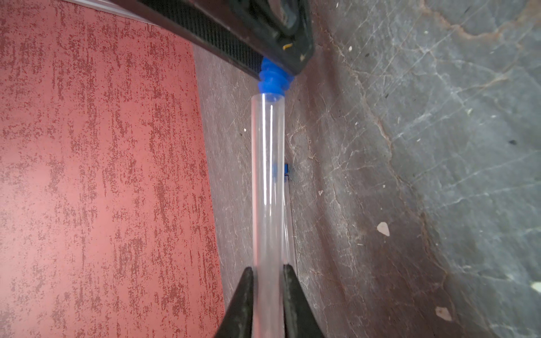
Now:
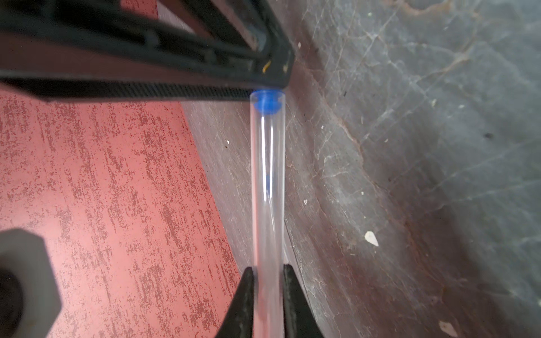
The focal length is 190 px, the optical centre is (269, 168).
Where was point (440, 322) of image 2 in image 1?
[437, 307]
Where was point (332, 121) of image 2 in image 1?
[368, 119]
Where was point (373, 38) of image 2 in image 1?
[424, 52]
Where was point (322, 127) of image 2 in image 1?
[356, 123]
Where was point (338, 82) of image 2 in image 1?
[382, 85]
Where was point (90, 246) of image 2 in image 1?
[76, 203]
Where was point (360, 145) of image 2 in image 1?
[391, 142]
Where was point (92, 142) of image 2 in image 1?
[102, 101]
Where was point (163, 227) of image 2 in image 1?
[154, 202]
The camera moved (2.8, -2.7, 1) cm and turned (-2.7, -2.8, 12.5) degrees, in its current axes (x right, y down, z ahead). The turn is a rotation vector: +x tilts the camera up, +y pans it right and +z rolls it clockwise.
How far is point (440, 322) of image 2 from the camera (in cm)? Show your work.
In image 1: (437, 307)
Lens distortion: small, but non-square pixels can throw off triangulation
Estimated depth ≈ 9.7 cm
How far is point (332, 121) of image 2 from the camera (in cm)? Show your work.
In image 1: (368, 119)
Lens distortion: small
Corrected for the turn = (368, 119) rotated by (2.7, 2.8, -12.5) degrees = (367, 86)
Parallax in x = 367 - 332 = 35 px
Pixels from centre = 367 - 269 = 98 px
Depth = (focal length · move right - pixels from centre · move ahead) / parallax = (190 · 2.8 - 98 · 1) / 35 = (532 - 98) / 35 = 434 / 35 = 12.4 cm
